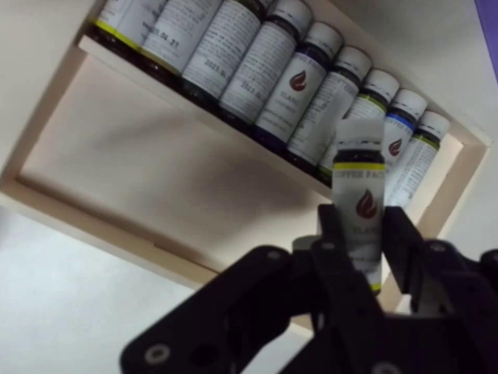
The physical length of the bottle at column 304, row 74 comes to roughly 80mm.
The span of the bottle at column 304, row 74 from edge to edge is 22mm.
